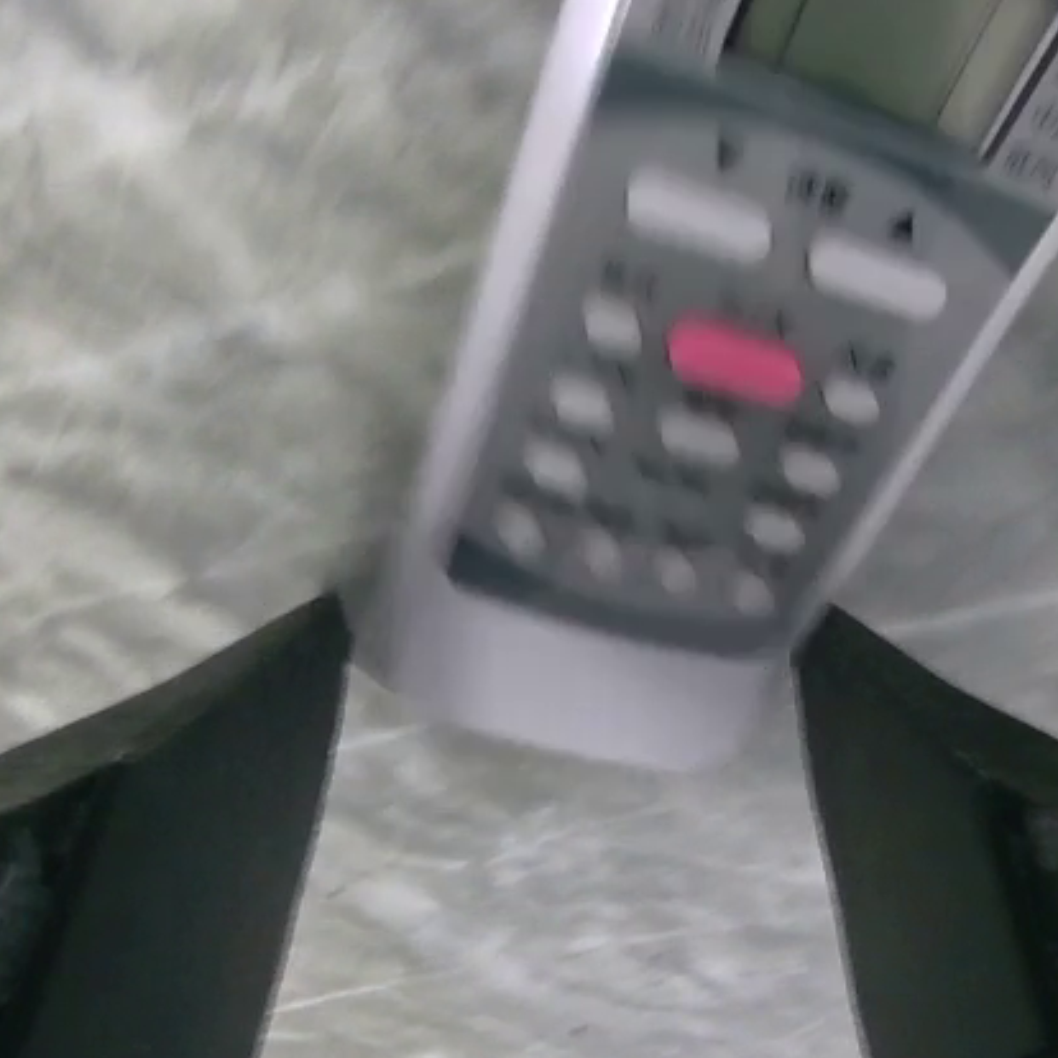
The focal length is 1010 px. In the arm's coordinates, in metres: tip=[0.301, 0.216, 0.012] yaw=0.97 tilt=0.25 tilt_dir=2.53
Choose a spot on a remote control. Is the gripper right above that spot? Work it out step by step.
Remote control: at (709, 376)
Spot straight below the gripper: (563, 622)
Gap right in the image ≈ 0.017 m
Gap up in the image ≈ 0.052 m
Image right, in the arm's axes = (cos(yaw), sin(yaw)) = (cos(0.97), sin(0.97)) = (0.565, 0.825)
Image up, in the arm's axes = (-sin(yaw), cos(yaw)) = (-0.825, 0.565)
Move = gap right × image right + gap up × image up = 0.017 × (0.565, 0.825) + 0.052 × (-0.825, 0.565) = (-0.033, 0.043) m
New position = tip + move = (0.301, 0.216) + (-0.033, 0.043) = (0.268, 0.259) m
Distance to move = √((-0.033)² + 0.043²) = 0.054 m
Lined up (within 0.02 m)? 0.054 ≥ 0.02, so no
